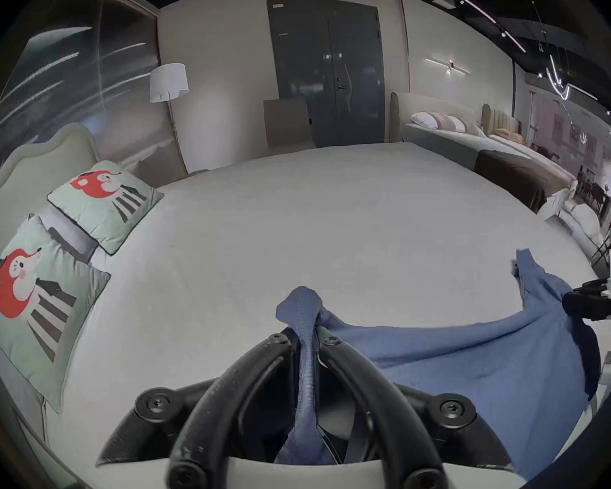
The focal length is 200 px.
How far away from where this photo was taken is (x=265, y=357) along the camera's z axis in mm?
77

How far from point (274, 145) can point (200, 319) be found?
5.192 ft

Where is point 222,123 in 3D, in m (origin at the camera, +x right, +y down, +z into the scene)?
(-0.990, -1.429, 1.932)

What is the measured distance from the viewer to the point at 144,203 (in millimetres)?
627

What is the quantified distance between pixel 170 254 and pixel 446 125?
306.5 cm

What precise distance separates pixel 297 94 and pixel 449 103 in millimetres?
2385

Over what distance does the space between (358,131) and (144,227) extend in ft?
8.929

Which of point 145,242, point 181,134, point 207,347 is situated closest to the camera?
point 207,347

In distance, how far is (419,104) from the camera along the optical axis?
6.540 ft

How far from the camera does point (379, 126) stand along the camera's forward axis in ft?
7.859

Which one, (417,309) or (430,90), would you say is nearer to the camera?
(417,309)

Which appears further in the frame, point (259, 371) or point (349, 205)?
point (349, 205)

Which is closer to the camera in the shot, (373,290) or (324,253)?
(373,290)

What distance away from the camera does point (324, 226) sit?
422 millimetres

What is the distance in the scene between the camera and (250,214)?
1.649 feet

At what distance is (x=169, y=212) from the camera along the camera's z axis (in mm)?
607

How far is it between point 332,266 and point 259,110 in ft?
7.820

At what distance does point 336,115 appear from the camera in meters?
2.216

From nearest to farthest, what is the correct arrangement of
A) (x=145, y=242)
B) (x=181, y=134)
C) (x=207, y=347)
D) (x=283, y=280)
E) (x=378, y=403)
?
(x=378, y=403), (x=207, y=347), (x=283, y=280), (x=145, y=242), (x=181, y=134)

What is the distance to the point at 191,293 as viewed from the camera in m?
0.314

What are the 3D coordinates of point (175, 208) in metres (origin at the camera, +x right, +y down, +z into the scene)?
(-0.483, -0.133, 0.625)

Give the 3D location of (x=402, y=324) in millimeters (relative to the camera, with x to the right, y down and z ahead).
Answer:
(130, 109, 233)

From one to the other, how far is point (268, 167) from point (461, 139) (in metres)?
1.985
